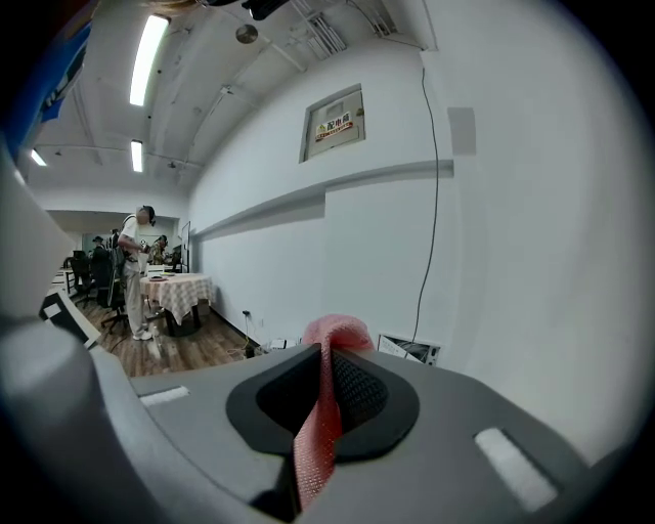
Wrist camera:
Input: How far off is the spot at pixel (266, 270) from whoever took this picture?
Output: 134 cm
Input: How far off is the spot at pixel (432, 146) from whoever took this picture?
Output: 48 cm
Input: How far off is the spot at pixel (241, 151) from whoever took this picture?
Output: 145 cm
